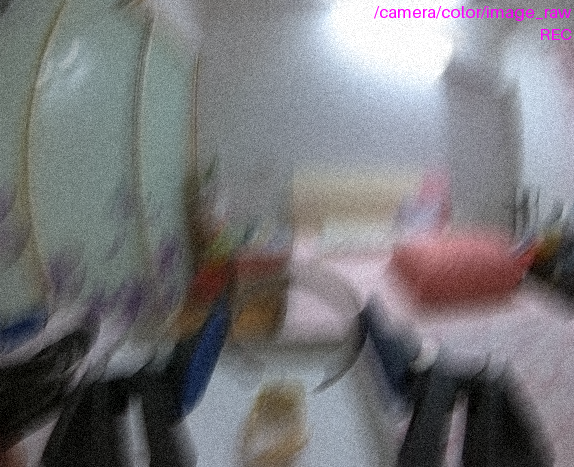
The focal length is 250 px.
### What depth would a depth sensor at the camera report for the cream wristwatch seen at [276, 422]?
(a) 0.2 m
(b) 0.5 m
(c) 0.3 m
(a)

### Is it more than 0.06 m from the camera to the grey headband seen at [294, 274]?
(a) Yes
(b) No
(a)

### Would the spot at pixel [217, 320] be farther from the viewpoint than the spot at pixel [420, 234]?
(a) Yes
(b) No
(b)

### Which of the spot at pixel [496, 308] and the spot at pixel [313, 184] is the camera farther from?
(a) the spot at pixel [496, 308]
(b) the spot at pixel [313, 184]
(b)

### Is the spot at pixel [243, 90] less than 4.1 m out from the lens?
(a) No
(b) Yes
(b)

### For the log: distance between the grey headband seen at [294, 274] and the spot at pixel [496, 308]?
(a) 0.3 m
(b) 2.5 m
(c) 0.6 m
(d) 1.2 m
(d)

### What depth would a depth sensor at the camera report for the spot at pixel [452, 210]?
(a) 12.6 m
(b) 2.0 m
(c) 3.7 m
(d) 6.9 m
(b)

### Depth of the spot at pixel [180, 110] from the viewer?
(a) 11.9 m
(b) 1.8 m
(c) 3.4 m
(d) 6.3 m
(b)

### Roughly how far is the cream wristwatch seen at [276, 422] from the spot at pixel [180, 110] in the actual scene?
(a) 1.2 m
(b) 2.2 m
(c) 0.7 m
(b)

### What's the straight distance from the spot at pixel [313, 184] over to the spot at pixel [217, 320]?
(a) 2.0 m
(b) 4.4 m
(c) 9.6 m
(a)

